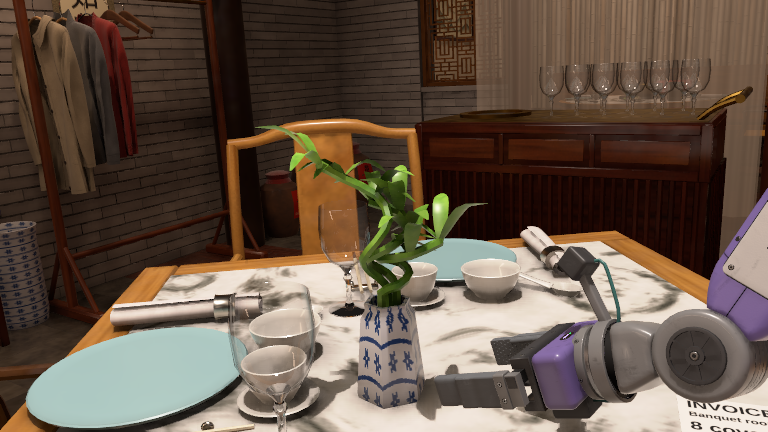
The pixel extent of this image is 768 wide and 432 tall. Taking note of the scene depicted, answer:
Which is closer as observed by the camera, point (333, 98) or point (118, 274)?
point (118, 274)

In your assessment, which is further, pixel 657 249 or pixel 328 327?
pixel 657 249

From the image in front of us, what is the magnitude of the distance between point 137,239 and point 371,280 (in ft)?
8.432

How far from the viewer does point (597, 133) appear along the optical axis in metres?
1.826

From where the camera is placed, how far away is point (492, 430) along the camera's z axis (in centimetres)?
62.9

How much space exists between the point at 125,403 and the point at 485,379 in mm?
420

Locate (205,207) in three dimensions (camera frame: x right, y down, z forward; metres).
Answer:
(-1.204, -0.057, 4.148)

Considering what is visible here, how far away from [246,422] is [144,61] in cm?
345.2

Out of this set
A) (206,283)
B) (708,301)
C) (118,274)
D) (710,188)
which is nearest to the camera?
(708,301)

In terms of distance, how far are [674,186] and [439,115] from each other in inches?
127.49

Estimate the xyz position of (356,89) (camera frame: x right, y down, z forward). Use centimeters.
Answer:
(-23.3, -107.2, 521.4)

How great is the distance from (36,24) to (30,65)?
0.681ft

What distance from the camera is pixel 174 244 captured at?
3.958m

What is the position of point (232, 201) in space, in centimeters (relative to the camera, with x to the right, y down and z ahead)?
(-39.2, -3.8, 159.2)

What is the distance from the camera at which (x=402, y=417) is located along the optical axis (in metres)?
0.661

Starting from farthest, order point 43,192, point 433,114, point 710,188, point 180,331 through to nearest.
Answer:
point 433,114 → point 43,192 → point 710,188 → point 180,331

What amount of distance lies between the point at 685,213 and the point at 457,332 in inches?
46.22

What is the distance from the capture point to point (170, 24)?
3.798m

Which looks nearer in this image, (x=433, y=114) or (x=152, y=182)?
(x=152, y=182)

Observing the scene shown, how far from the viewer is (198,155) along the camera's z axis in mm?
4062

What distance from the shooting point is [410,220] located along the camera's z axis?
2.134ft

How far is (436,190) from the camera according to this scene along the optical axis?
2.172m

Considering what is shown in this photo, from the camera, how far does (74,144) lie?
9.134 ft
